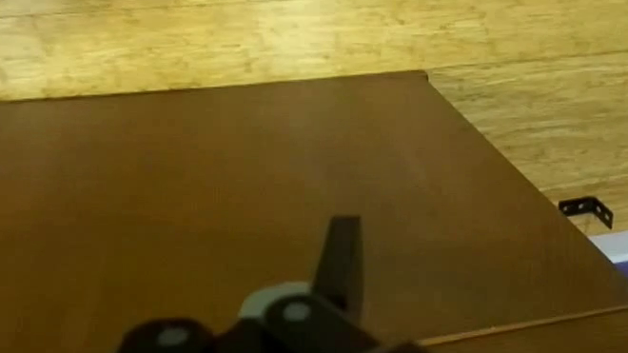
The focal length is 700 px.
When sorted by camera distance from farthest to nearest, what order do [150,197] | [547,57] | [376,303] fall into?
[547,57] → [150,197] → [376,303]

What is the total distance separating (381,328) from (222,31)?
29.80 inches

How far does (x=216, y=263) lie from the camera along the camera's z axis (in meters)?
0.65

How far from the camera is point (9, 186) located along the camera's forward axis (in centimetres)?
85.8

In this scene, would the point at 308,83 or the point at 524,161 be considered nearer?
the point at 308,83

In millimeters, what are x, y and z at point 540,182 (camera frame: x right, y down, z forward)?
(472, 12, 1405)

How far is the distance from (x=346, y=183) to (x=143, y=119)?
39.2cm

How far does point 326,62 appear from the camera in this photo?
1.23 m

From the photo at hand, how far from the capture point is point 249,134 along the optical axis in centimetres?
97.2

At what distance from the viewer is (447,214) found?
2.339 feet

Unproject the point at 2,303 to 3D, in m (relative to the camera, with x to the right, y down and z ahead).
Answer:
(-0.253, 0.104, 0.622)

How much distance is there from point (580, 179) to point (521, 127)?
0.20 metres

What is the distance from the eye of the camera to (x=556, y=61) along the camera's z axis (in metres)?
1.29

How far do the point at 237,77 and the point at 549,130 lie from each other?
62.1 centimetres

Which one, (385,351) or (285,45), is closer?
(385,351)

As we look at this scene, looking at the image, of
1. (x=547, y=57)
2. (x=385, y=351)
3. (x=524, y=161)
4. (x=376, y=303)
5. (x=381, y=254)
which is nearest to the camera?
(x=385, y=351)

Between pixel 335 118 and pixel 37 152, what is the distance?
39.1cm

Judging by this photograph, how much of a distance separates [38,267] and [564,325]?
46.3 cm

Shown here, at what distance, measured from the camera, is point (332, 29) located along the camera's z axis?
120.4 centimetres

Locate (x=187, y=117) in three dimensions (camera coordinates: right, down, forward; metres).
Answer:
(-0.181, -0.087, 1.058)

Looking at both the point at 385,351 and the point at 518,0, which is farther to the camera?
the point at 518,0

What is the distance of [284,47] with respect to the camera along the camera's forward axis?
120.4cm

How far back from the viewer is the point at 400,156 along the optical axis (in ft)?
2.84
